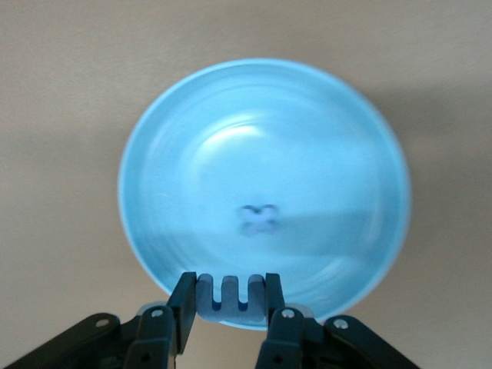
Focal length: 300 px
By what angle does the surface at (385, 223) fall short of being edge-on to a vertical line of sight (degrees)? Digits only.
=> 41
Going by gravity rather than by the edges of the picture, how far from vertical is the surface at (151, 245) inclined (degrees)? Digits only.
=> 37
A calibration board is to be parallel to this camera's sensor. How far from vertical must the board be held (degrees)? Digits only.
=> 72
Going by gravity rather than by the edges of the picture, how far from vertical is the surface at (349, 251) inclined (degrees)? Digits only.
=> 63
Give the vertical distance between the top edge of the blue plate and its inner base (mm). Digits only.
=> 25
